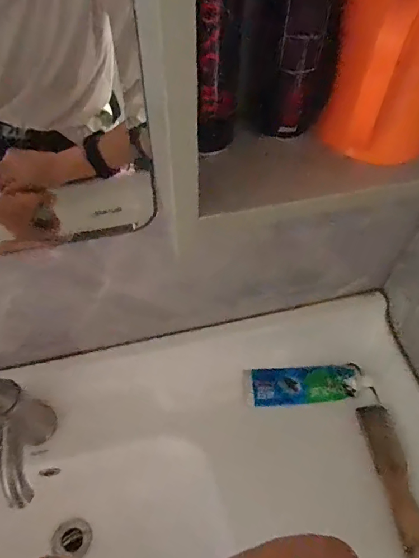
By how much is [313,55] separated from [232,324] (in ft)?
1.400

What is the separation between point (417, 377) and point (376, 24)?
509 millimetres

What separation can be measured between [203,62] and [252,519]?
0.577m

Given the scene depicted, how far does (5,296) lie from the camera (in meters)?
0.504

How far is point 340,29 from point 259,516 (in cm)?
58.5

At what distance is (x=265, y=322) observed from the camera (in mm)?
671

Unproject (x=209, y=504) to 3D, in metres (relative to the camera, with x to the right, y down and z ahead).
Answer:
(0.000, 0.328, 0.602)

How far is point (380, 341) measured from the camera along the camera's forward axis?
66.3 cm

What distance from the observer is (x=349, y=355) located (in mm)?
676

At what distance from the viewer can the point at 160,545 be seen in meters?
0.589

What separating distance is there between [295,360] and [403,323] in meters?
0.170

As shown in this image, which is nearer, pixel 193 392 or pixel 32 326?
pixel 32 326

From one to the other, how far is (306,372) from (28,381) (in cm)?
42.5

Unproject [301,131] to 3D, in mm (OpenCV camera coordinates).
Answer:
(66, -105, 321)

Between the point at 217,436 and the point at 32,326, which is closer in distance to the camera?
the point at 32,326

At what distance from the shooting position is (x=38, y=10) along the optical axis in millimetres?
637

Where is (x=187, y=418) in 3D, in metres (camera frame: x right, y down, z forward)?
(-0.033, 0.214, 0.644)

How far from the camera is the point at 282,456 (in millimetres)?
625

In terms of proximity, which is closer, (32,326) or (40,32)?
(32,326)

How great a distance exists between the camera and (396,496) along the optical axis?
1.862ft

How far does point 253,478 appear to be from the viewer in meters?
0.615
